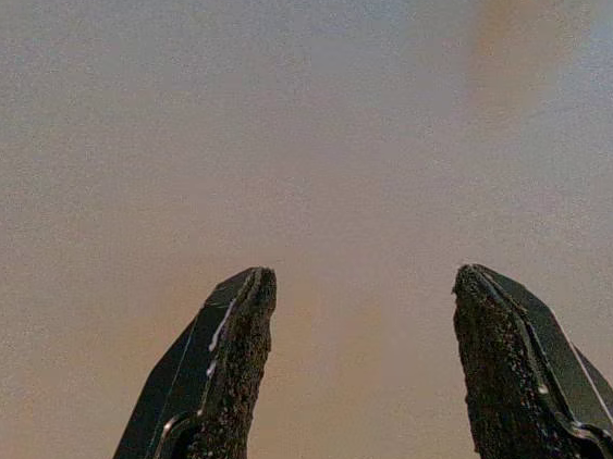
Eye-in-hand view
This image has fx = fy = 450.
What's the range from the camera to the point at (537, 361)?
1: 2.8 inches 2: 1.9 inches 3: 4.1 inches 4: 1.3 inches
1
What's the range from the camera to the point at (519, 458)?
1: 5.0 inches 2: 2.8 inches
2
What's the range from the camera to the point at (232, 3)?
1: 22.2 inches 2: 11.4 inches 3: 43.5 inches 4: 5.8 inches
4
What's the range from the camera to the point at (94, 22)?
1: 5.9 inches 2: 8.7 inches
1
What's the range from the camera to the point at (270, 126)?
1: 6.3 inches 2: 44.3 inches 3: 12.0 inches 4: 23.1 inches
1
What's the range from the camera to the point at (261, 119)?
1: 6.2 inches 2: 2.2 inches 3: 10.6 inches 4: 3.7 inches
1
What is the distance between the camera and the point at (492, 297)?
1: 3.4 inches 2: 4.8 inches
1
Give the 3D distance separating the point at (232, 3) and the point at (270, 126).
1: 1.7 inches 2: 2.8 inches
1
